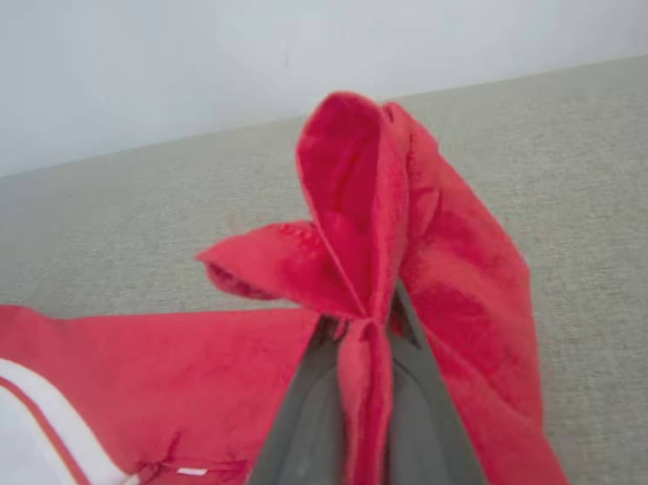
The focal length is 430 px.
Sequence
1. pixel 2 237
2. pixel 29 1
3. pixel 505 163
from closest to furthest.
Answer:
pixel 505 163 < pixel 2 237 < pixel 29 1

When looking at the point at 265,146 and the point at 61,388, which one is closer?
the point at 61,388

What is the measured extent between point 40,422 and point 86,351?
0.04 m

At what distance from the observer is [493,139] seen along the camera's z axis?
26.7 centimetres

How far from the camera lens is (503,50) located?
45.4cm

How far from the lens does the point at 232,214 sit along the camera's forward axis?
0.934ft

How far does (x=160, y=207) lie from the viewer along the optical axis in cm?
31.9

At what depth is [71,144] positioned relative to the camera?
649 mm

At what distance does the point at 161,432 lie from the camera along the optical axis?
182 millimetres

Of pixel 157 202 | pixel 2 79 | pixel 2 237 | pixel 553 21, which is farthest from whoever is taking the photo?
pixel 2 79

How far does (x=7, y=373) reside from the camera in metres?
0.23

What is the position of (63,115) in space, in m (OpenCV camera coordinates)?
(-0.345, -0.169, 0.618)

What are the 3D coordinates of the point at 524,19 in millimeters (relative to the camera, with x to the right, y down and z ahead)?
(210, -236, 430)

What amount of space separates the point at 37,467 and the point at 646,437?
244 millimetres

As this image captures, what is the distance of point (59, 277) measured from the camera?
0.947 ft

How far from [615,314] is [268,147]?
0.27m

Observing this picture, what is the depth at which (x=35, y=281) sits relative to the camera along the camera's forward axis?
0.29m

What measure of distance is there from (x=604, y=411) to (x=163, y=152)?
1.266 feet

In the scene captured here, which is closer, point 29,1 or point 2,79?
point 29,1

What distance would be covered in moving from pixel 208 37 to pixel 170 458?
0.47 metres

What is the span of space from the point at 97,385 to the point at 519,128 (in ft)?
0.93

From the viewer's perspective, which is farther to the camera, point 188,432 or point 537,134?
point 537,134

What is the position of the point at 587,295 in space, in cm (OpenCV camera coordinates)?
(11.4, 2.3, 16.7)
